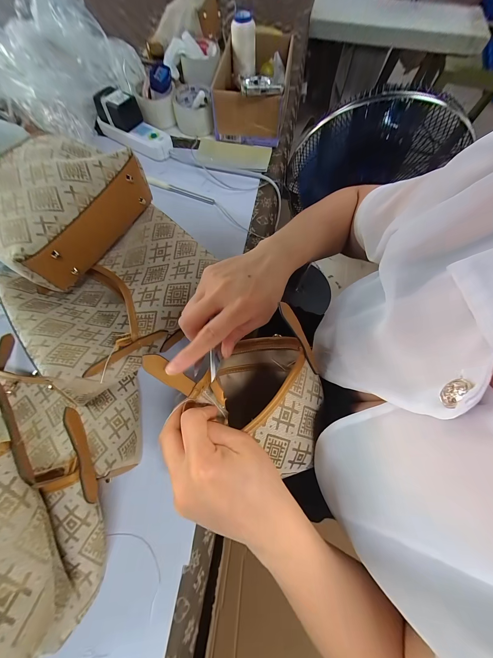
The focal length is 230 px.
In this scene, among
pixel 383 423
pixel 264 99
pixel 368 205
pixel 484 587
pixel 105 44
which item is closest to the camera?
pixel 484 587

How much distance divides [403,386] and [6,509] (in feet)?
1.055

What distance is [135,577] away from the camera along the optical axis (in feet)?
0.898

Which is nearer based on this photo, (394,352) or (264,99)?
(394,352)

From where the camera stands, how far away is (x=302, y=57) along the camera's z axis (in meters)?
0.597

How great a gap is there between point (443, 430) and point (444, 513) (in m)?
0.050

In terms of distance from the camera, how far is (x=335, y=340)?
26.0 centimetres

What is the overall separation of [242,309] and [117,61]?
666 mm

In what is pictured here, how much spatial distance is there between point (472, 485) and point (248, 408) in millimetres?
224

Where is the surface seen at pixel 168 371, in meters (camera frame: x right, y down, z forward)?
(-0.065, 0.035, 0.194)

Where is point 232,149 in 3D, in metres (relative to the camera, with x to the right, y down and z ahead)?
(-0.029, -0.380, 0.496)

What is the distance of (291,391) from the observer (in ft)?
0.762

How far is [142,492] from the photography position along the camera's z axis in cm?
31.2

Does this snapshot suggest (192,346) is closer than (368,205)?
Yes

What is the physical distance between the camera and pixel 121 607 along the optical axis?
264 millimetres

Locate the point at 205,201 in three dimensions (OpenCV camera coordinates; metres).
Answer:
(-0.079, -0.246, 0.453)

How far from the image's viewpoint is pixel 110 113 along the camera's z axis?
1.500 ft

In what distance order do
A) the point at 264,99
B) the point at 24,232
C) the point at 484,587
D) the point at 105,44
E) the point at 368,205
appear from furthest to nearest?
the point at 105,44, the point at 264,99, the point at 368,205, the point at 24,232, the point at 484,587

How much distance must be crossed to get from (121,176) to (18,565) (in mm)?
386

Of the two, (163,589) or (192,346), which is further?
(163,589)

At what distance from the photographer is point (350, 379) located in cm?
22.5

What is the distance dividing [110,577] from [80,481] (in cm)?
16.0

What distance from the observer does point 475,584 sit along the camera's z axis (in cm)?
12.9
